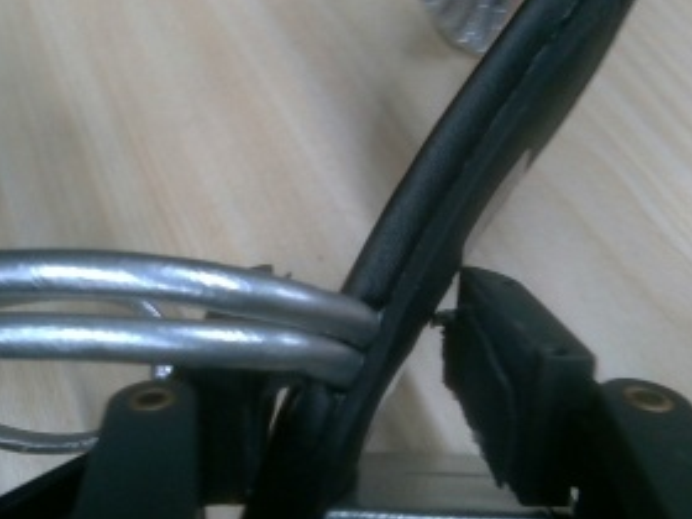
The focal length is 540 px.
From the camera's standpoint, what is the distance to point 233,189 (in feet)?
0.541

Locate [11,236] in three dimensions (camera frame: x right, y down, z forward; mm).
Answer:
(-104, -7, 161)

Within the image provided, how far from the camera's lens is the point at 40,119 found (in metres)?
0.174

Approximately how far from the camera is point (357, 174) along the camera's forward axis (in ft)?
0.544

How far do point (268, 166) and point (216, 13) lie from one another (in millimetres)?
66

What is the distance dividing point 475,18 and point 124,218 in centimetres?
12.6

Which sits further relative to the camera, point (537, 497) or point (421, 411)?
point (421, 411)

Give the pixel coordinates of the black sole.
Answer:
(465, 181)

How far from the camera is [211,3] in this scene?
19.1cm

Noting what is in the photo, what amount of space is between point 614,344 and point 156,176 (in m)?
0.139

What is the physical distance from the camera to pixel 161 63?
0.595 feet

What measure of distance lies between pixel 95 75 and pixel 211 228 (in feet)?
0.238

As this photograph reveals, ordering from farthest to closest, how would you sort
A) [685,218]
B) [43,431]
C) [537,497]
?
1. [685,218]
2. [43,431]
3. [537,497]

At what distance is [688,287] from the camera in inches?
5.69

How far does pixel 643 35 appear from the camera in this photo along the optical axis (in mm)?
174

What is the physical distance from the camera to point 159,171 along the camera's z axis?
167 millimetres

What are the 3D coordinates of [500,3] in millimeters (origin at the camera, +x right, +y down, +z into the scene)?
(48, -80, 172)
